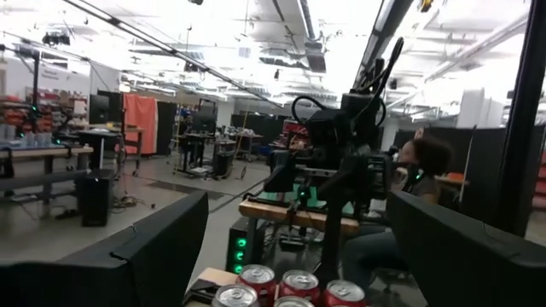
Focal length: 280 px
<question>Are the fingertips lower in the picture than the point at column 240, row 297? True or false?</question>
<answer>False.</answer>
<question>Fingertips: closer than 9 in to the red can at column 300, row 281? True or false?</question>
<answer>False.</answer>
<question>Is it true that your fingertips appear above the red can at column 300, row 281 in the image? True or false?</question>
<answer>True.</answer>
